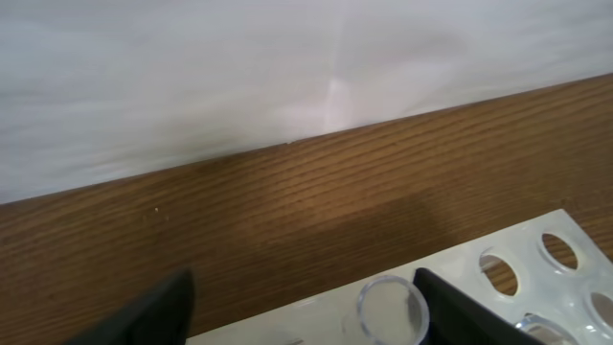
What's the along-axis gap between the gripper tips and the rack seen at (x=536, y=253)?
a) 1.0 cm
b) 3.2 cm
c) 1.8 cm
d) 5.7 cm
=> b) 3.2 cm
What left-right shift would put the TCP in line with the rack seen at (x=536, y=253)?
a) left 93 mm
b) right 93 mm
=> b) right 93 mm
